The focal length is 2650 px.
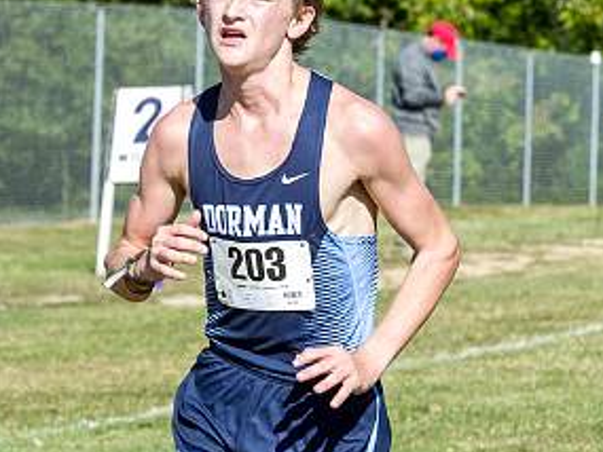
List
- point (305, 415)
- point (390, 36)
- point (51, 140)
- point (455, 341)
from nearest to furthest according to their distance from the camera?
point (305, 415)
point (455, 341)
point (51, 140)
point (390, 36)

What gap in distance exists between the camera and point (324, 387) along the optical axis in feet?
17.6

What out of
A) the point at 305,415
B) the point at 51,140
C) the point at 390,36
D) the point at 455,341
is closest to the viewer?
the point at 305,415

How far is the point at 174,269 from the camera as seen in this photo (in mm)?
5540

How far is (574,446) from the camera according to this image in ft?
37.0

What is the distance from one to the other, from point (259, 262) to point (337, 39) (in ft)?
97.7

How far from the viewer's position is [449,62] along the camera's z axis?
38.9 m

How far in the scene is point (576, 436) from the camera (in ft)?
38.1

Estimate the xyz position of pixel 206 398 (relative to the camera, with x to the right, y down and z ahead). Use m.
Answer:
(-0.20, 0.37, 5.66)

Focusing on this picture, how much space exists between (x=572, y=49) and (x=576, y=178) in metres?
13.4

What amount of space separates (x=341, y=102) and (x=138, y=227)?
0.61 m

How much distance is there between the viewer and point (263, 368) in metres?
5.64

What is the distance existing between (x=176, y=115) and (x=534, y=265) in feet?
59.1

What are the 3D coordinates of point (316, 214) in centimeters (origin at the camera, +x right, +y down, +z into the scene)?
(3, -2, 560)

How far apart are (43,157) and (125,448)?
1846 cm

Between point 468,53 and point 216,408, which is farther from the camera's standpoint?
point 468,53

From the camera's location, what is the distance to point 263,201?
18.4ft

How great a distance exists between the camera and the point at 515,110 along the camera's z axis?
40035mm

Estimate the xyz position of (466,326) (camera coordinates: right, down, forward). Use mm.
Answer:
(1061, 647, 17083)

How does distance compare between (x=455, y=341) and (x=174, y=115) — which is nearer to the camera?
(x=174, y=115)

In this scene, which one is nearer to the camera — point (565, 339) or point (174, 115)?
point (174, 115)

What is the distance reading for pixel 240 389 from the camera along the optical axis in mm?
5627

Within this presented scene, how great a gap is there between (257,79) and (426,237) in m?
0.52
